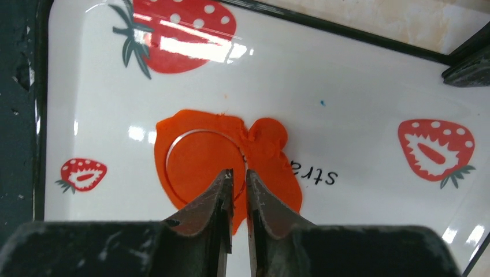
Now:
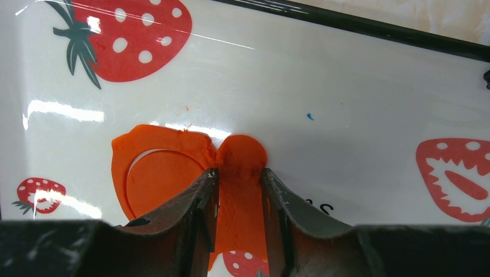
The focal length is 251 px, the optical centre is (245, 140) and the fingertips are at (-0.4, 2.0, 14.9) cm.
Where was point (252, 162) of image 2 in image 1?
[276, 140]
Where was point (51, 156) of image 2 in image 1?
[96, 138]
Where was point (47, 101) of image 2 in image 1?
[99, 89]
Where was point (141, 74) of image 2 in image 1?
[187, 67]
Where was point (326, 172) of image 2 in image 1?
[333, 147]
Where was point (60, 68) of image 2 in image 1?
[115, 61]
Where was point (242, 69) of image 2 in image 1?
[273, 66]
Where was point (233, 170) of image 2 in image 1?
[261, 146]
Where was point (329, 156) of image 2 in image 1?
[335, 134]
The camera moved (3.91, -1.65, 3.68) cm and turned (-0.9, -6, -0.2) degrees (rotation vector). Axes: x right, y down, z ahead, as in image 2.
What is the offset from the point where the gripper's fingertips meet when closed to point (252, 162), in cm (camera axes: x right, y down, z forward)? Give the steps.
In image 1: (276, 140)
Lens distortion: small
Without the rotation = (276, 140) rotated by (0.9, 6, 0.2) degrees = (303, 136)
Parallax in x = 303 - 252 = 51 px
Pixels from centre = 303 - 245 = 58 px
Depth = (focal length * move right - pixels from centre * move ahead) / parallax = (251 * 3.91 - 58 * 3.68) / 51 = (981.41 - 213.44) / 51 = 767.97 / 51 = 15.1 cm
Right of the camera = (x - centre x) * depth / focal length = (252 - 245) * 15.1 / 251 = 0.4 cm
Down from the camera = (y - centre y) * depth / focal length = (162 - 140) * 15.1 / 251 = 1.3 cm
From the fingertips = (right, down, depth) - fingertips = (0.4, 1.3, 15.1) - (-0.4, 2.0, 14.9) = (0.8, -0.7, 0.2) cm
Would the fingertips close on that exact spot? maybe
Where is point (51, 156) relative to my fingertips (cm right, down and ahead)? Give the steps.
In image 1: (96, 138)
Lens distortion: small
Without the rotation = (96, 138) rotated by (0.9, 6, 0.2) degrees = (130, 134)
Parallax in x = 130 - 51 = 79 px
Pixels from centre = 130 - 245 = -115 px
Depth = (focal length * move right - pixels from centre * move ahead) / parallax = (251 * 3.91 - (-115) * 3.68) / 79 = (981.41 - (-423.2)) / 79 = 1404.61 / 79 = 17.8 cm
Right of the camera: about -14.0 cm
Down from the camera: about 1.2 cm
From the fingertips = (right, down, depth) - fingertips = (-14.0, 1.2, 17.8) - (-0.4, 2.0, 14.9) = (-13.6, -0.8, 2.9) cm
Would the fingertips close on that exact spot? no
